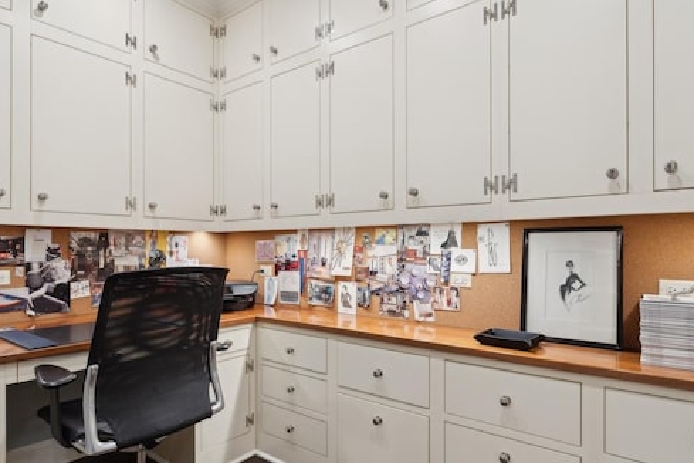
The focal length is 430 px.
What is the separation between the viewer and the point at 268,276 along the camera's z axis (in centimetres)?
303

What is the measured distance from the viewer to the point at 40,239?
2.47m

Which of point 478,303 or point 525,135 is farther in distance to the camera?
point 478,303

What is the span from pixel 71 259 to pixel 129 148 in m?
0.73

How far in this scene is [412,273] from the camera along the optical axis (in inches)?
91.9

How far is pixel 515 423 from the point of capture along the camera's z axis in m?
1.56

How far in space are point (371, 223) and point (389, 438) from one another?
1.04 m

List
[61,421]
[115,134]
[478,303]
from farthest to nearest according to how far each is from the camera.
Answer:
[115,134] → [478,303] → [61,421]

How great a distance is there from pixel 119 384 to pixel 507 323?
165cm

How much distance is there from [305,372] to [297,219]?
88 centimetres

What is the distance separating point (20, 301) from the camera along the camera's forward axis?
2394 mm

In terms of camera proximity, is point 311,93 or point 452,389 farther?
point 311,93

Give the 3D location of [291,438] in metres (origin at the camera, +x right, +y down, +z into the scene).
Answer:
(-0.30, 1.14, 2.33)

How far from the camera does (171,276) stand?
1653 mm

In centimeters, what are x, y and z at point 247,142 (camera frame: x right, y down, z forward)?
(-64, -57, 288)

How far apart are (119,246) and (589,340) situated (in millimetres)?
2664

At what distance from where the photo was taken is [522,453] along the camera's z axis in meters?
1.53

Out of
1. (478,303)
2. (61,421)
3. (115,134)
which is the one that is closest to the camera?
(61,421)

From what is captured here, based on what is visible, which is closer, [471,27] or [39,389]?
[471,27]

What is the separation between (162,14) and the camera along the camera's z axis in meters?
2.77

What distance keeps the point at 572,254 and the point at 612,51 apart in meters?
0.79

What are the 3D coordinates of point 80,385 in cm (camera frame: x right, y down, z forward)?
(-150, 87, 246)

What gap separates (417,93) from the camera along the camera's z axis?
209 cm
